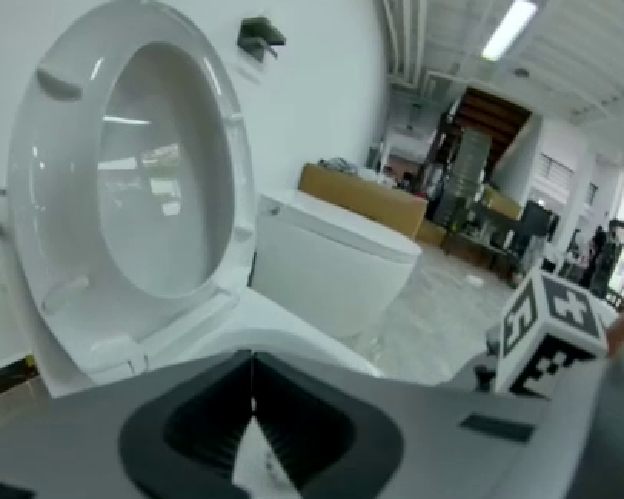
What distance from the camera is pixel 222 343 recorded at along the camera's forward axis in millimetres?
341

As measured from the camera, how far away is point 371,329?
1182 millimetres

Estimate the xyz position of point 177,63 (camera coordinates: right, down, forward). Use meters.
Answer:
(-0.154, -0.241, 0.211)

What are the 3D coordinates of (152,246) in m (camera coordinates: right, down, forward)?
(-0.213, -0.004, 0.263)

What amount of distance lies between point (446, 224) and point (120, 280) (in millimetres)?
4608

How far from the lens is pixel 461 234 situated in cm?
367.0

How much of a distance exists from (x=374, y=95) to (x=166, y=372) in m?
3.61

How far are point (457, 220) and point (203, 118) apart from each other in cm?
424.5

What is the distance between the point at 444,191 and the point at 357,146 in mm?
2043

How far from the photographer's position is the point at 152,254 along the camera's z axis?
26.3 centimetres

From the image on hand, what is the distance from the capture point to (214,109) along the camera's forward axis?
28.0 cm

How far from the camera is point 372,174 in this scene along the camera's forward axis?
1.59 meters

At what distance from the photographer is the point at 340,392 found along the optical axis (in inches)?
2.88

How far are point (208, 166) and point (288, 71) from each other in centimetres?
95.6

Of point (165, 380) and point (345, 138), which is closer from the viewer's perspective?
point (165, 380)

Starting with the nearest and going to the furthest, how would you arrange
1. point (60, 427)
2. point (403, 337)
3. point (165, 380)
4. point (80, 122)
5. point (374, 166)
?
point (60, 427)
point (165, 380)
point (80, 122)
point (403, 337)
point (374, 166)

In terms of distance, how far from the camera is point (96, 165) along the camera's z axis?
0.14 m

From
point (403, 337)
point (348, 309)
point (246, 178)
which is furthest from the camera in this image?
point (403, 337)

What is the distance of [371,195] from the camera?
4.725 ft

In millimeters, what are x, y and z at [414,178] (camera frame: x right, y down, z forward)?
(2077, -1382, 4576)

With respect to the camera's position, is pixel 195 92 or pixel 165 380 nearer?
pixel 165 380

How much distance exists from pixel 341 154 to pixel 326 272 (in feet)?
5.83
